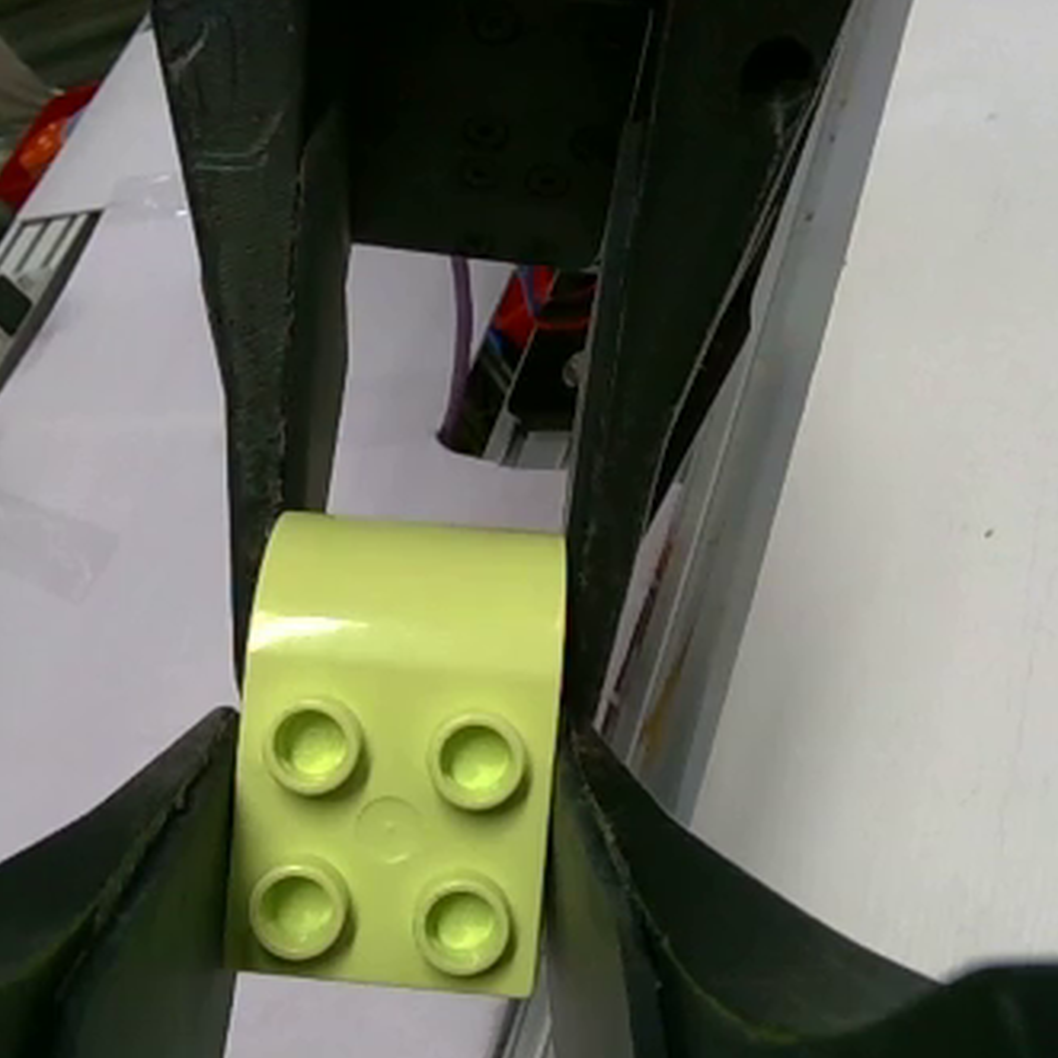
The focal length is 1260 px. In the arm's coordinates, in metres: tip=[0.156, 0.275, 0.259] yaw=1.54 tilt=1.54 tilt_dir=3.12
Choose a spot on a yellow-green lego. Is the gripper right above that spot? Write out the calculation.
Yellow-green lego: pixel (404, 656)
Where the gripper would land: (398, 743)
Gap right in the image: about 0.014 m
Gap up in the image: about -0.006 m, after correcting for the viewing angle (in raw pixels, the point is above the landing spot)
Image right, in the arm's axes = (cos(yaw), sin(yaw)) = (cos(1.54), sin(1.54)) = (0.031, 1.000)
Image up, in the arm's axes = (-sin(yaw), cos(yaw)) = (-1.000, 0.031)
Move = gap right * image right + gap up * image up = 0.014 * (0.031, 1.000) + (-0.006) * (-1.000, 0.031) = (0.006, 0.014) m
New position = tip + move = (0.156, 0.275) + (0.006, 0.014) = (0.162, 0.289) m
Length of the move = sqrt(0.006^2 + 0.014^2) = 0.015 m
Lined up (within 0.02 m)? 0.015 < 0.02, so yes
